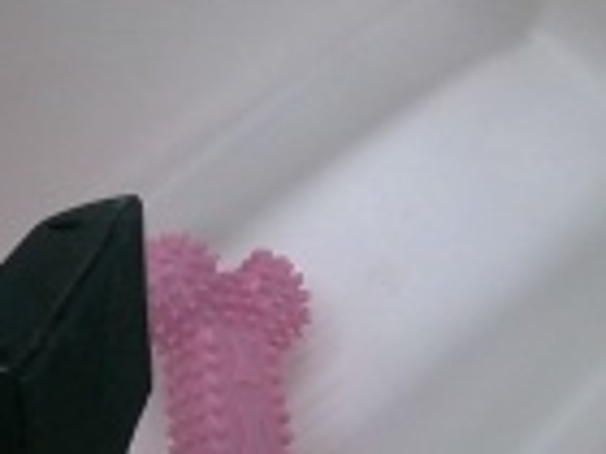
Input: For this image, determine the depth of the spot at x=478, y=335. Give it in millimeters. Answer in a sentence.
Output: The spot at x=478, y=335 sits 293 millimeters from the camera.
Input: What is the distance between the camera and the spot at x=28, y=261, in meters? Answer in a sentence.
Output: From the viewpoint of this photo, the spot at x=28, y=261 is 0.087 meters away.
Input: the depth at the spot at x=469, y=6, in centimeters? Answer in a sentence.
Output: The estimated depth of the spot at x=469, y=6 from the camera is 34.4 centimeters.
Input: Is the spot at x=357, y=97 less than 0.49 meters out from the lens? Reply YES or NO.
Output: YES.
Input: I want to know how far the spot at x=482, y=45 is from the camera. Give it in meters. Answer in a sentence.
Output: Along the camera's viewing axis, the spot at x=482, y=45 is 0.340 meters out.
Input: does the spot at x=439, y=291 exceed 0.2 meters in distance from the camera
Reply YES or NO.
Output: YES.
